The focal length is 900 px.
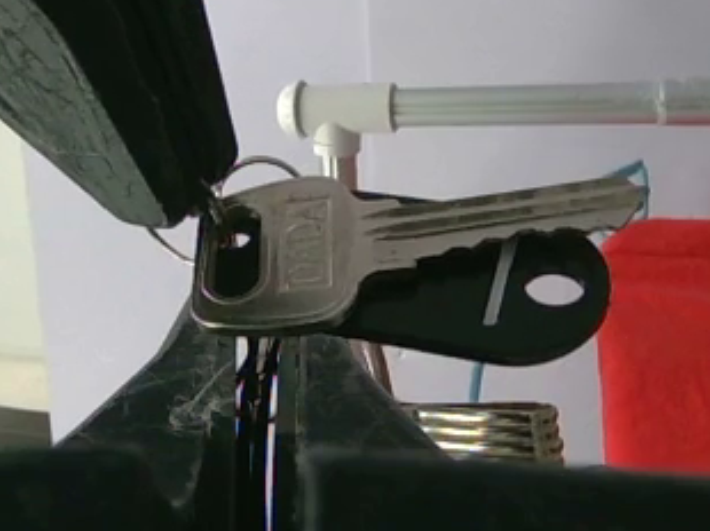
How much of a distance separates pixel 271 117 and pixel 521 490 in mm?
750

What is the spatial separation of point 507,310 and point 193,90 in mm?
49

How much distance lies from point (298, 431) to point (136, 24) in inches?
1.85

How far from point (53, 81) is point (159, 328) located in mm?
780

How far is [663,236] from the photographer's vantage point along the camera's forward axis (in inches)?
22.46

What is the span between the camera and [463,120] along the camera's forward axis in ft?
1.48

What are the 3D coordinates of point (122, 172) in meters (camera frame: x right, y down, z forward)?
(-0.027, -0.011, 0.103)

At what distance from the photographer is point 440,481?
36 mm

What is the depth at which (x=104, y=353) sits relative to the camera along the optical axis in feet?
2.91

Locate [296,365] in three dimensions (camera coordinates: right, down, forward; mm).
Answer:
(-7, 11, 104)

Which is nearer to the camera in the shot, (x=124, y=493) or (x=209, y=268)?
(x=124, y=493)

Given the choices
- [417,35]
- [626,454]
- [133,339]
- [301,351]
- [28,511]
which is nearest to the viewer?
[28,511]

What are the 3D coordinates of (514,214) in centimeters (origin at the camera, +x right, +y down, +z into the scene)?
(2.1, -0.7, 12.3)

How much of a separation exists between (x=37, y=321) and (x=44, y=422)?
0.12m

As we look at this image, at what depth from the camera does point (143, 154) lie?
0.326 ft

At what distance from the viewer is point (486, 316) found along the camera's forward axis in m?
0.12

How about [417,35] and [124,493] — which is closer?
[124,493]

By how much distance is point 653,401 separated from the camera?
1.647 ft

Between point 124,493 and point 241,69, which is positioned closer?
point 124,493

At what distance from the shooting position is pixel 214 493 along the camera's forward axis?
63 millimetres

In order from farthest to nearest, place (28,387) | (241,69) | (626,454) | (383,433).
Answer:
(28,387) → (241,69) → (626,454) → (383,433)

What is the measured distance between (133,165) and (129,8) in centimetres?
1.8

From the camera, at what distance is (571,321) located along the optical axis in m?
0.12
